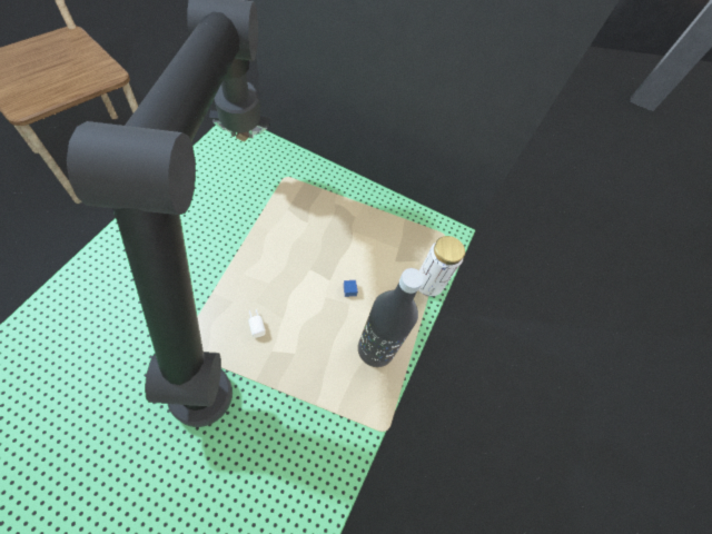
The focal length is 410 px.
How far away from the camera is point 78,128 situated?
374 mm

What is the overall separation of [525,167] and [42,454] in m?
2.328

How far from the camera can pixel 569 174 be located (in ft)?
7.541

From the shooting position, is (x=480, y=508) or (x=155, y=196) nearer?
(x=155, y=196)

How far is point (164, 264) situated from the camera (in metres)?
0.453

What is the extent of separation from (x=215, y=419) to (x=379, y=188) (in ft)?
2.104

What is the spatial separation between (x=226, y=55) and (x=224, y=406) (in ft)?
1.808

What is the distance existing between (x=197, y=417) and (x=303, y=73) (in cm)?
87.0

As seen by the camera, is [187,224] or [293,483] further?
[187,224]

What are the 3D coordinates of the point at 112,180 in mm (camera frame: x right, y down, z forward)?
(-220, -78, 373)

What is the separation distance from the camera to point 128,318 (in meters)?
0.797

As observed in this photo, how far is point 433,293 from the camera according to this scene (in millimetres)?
880

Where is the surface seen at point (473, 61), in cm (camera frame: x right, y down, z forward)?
(24.5, -42.8, 86.1)

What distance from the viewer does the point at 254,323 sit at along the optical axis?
79.3cm

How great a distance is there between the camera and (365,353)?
2.532 feet

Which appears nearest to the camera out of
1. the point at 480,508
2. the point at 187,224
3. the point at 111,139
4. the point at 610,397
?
the point at 111,139

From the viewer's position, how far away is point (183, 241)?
18.49 inches
